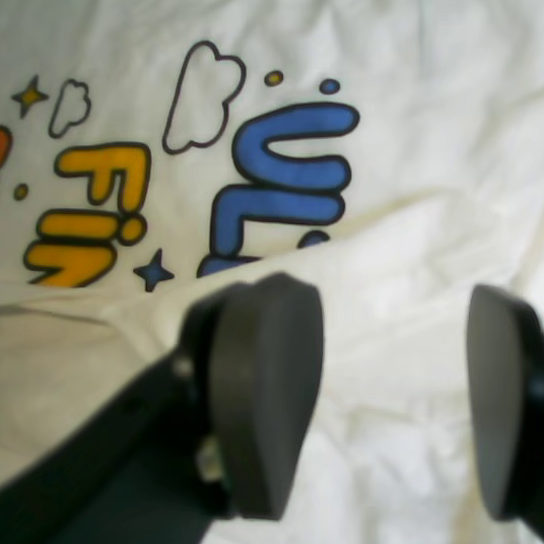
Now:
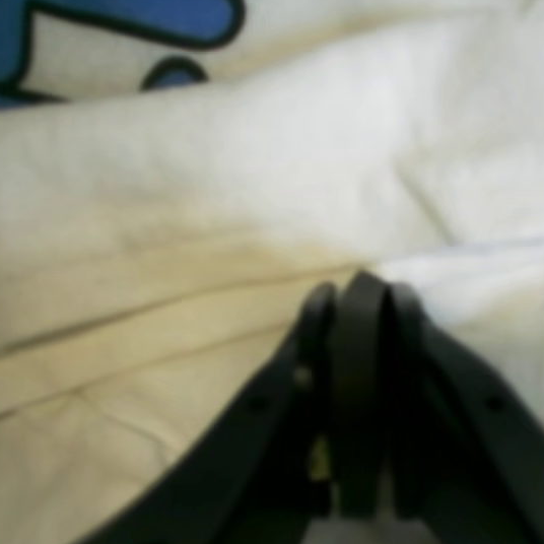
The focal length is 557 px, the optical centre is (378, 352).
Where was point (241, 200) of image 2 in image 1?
[341, 318]
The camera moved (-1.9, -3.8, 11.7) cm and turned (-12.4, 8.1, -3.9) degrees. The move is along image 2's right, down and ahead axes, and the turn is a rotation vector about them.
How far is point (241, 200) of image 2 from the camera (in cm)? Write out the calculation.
In image 1: (341, 318)
Lens distortion: small
Corrected for the turn = (341, 318) rotated by (12.4, -8.1, 3.9) degrees = (264, 186)
Shift in x = 264 - 241 = 23 px
Pixels from centre = 264 - 378 = -114 px
Depth = (focal length * move right - pixels from centre * move ahead) / shift = (557 * (-1.9) - (-114) * 11.7) / 23 = (-1058.3 - (-1333.8)) / 23 = 275.5 / 23 = 12.0 cm
